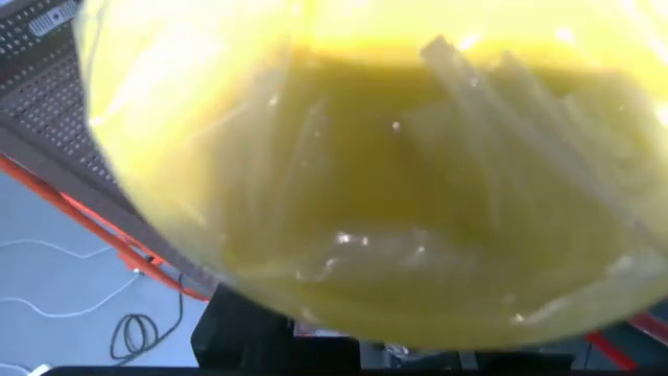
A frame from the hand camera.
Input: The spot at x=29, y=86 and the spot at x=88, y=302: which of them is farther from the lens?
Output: spot at x=88, y=302
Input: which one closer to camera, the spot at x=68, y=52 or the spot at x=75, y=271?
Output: spot at x=68, y=52
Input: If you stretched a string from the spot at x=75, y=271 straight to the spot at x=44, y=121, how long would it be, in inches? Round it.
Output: 39
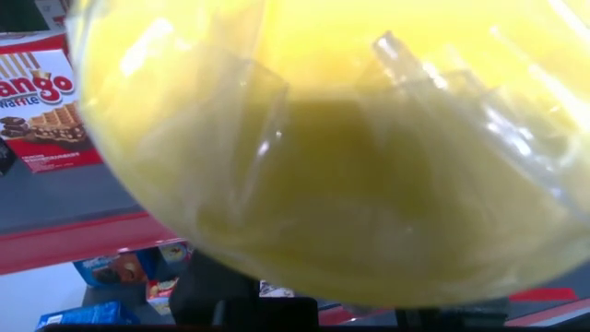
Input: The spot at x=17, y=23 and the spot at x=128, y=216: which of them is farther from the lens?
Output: spot at x=17, y=23
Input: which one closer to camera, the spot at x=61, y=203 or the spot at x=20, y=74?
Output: spot at x=20, y=74
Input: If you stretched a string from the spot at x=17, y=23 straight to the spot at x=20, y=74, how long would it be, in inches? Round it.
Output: 8
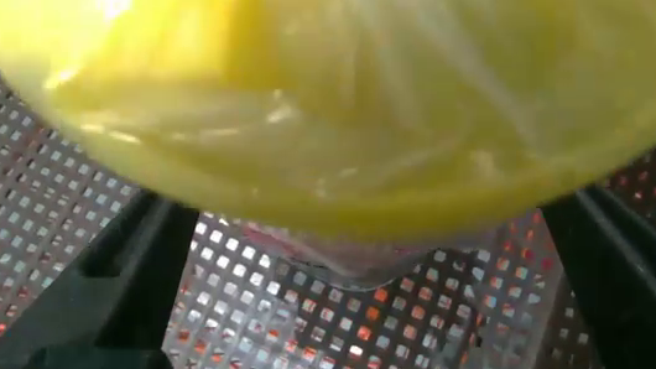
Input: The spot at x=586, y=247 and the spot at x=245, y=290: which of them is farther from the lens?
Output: spot at x=245, y=290
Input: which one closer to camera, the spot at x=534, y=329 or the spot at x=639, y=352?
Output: spot at x=639, y=352
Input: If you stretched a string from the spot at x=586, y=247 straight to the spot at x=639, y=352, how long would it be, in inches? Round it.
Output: 1
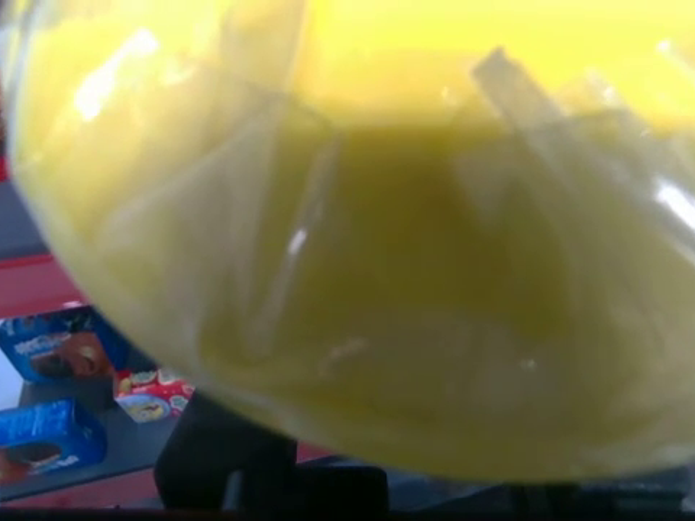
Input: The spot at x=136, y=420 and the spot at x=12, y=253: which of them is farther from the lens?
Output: spot at x=136, y=420
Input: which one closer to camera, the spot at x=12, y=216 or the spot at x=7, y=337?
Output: spot at x=12, y=216
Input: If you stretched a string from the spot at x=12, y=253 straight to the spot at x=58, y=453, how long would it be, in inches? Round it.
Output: 15
